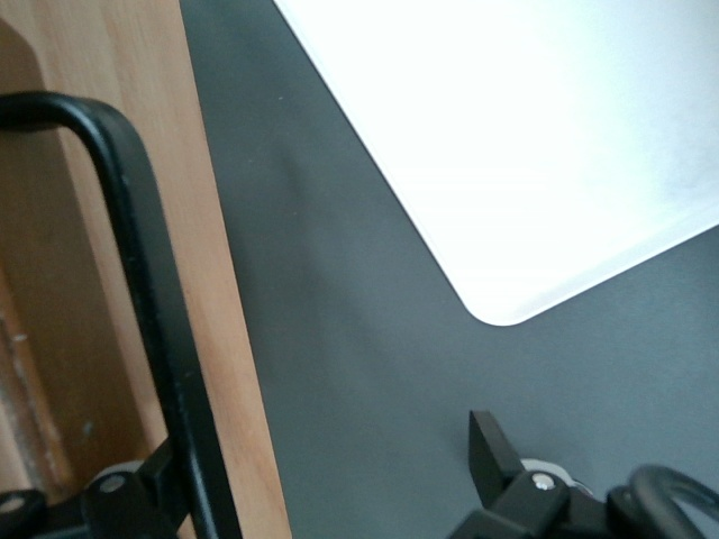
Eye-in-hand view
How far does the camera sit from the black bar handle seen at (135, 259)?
~10.0 centimetres
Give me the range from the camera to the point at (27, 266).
~11.3 centimetres
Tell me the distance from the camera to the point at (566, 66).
~31.2 centimetres
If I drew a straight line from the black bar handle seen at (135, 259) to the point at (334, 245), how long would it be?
~28.5 centimetres
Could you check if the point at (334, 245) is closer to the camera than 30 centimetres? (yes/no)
no
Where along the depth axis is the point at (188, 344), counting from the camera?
~11.4 centimetres
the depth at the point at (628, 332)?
~35.8 centimetres
